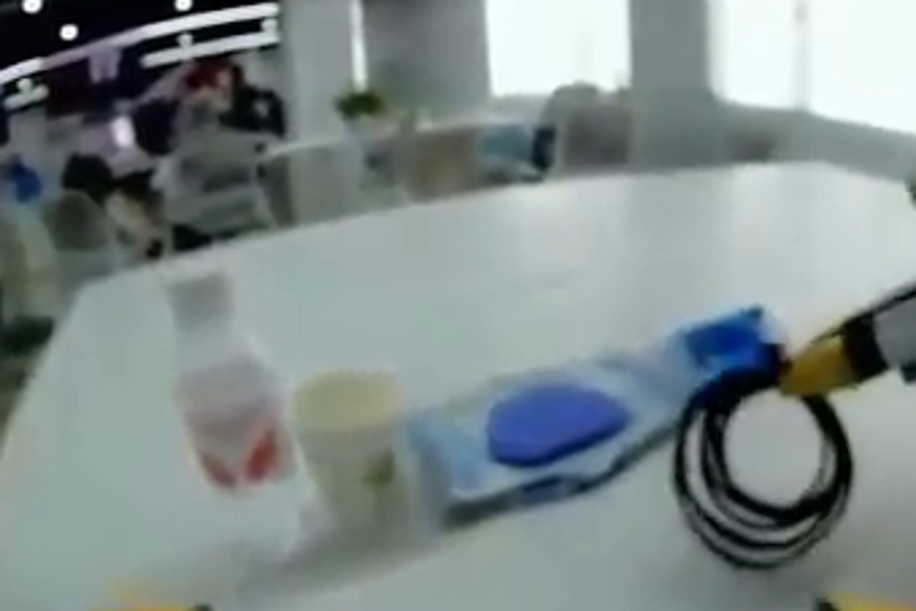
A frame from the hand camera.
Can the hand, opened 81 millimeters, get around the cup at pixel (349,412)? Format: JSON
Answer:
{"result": true}
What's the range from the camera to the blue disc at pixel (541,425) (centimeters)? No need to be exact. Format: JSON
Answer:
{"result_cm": 41}
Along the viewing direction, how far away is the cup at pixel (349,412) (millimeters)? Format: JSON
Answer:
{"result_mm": 318}
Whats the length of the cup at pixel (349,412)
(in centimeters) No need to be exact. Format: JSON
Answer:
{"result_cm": 10}
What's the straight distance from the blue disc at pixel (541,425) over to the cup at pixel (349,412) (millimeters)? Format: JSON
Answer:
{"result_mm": 149}
